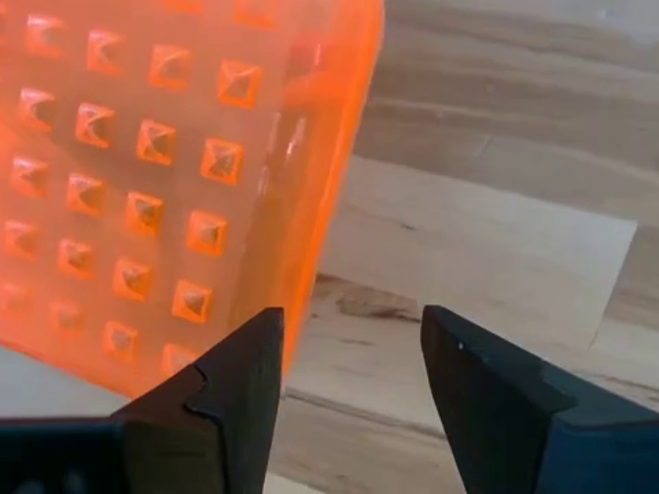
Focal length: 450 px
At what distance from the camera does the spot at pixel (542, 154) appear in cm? approx. 14.6 cm
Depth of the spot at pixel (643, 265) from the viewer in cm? approx. 14.5 cm
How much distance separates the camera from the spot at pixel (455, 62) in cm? approx. 14.7 cm
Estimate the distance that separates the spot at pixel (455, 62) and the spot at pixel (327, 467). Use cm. approx. 15.6 cm
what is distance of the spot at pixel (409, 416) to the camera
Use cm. approx. 16.6 cm
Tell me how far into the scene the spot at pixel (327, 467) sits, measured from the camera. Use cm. approx. 17.6 cm
